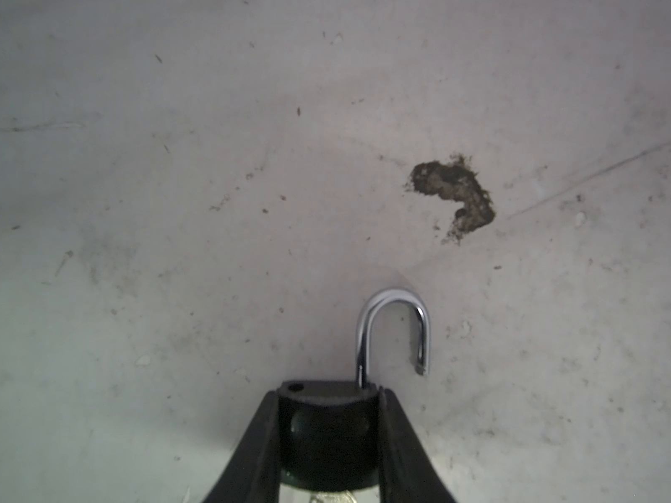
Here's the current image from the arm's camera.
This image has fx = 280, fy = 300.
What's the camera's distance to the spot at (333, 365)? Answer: Approx. 0.100 m.
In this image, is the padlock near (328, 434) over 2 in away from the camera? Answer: Yes.
